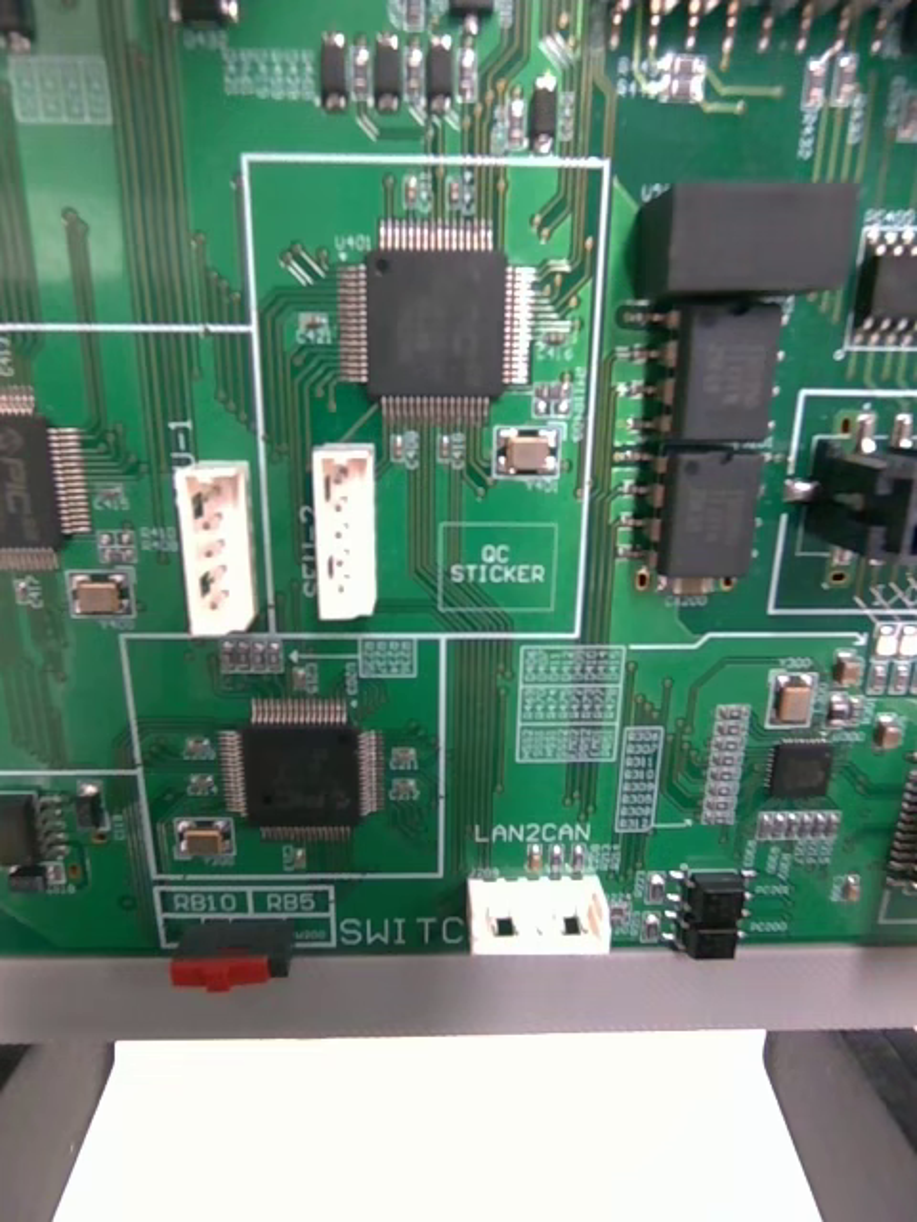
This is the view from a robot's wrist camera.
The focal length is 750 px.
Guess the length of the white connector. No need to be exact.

12 millimeters

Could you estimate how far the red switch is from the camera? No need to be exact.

64 millimeters

